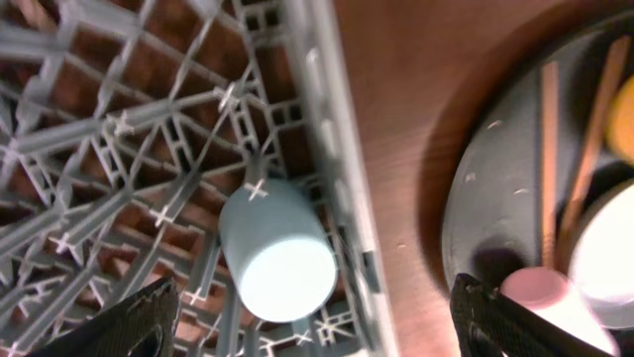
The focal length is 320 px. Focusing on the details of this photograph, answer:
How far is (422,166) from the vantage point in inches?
11.49

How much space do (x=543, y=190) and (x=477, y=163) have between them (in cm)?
8.4

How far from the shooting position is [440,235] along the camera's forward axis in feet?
1.040

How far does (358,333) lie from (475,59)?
275mm

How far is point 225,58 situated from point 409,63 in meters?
0.146

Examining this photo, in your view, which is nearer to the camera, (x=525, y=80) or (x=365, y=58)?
(x=365, y=58)

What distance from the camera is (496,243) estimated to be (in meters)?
0.328

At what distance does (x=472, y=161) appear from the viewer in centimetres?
29.4

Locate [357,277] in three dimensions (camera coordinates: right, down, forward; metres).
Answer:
(0.030, 0.074, 0.245)

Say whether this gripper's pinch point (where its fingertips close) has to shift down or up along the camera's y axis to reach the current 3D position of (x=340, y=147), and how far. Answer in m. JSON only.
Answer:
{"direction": "up", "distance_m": 0.051}

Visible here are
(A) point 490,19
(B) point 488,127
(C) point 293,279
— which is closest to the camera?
(C) point 293,279

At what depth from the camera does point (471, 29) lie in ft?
0.861

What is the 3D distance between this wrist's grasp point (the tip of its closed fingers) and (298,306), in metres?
0.100

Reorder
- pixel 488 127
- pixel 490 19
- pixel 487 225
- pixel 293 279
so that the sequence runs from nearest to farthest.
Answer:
pixel 293 279 < pixel 490 19 < pixel 488 127 < pixel 487 225

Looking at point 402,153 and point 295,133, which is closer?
point 295,133

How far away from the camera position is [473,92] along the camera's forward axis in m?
0.279

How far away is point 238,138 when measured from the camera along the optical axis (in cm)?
24.4

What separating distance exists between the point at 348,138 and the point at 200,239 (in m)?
0.179

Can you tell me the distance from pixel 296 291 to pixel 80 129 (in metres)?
0.171

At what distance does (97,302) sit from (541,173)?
420 millimetres

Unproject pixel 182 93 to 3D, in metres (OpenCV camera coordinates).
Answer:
(-0.100, -0.063, 0.237)

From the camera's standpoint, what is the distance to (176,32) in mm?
228

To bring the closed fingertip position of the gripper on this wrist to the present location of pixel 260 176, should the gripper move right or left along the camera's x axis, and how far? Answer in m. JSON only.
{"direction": "left", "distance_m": 0.032}

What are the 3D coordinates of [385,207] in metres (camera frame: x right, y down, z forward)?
(0.063, 0.026, 0.298)

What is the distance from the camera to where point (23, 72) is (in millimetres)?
220

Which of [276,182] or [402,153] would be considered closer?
[276,182]

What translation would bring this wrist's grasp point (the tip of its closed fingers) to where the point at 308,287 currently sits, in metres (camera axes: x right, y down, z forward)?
(-0.005, 0.028, 0.089)
